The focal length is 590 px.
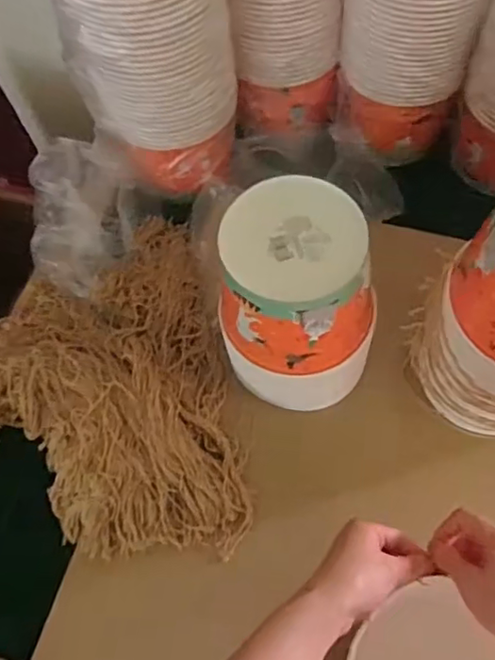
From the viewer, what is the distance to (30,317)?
0.75 meters

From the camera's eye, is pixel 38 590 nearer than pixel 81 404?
No

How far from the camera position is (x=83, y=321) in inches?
28.76

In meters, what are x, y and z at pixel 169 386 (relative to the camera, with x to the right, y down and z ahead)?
(-0.085, 0.062, 0.682)

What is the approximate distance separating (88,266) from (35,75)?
2.428ft

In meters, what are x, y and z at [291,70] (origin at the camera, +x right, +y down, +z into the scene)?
(0.054, -0.315, 0.705)

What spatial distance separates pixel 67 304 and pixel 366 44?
469mm

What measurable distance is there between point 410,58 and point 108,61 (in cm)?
33.8

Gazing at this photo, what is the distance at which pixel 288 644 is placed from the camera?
430 mm

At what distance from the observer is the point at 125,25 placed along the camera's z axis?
1.812 feet

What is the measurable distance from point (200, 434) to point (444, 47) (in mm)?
520

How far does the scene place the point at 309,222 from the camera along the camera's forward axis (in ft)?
1.73

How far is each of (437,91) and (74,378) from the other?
554 millimetres

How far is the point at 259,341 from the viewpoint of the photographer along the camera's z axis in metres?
0.56

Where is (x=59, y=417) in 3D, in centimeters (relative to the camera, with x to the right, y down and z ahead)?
(-19.4, 9.0, 65.4)

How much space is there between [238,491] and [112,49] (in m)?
0.47

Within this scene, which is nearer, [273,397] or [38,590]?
[273,397]

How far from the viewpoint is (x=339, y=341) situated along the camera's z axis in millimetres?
569

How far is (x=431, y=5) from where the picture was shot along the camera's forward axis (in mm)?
600

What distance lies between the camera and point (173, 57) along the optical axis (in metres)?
0.61

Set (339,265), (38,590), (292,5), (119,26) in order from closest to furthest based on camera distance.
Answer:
(339,265) < (119,26) < (292,5) < (38,590)

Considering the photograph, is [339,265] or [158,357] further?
[158,357]

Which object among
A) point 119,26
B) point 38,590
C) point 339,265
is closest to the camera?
point 339,265
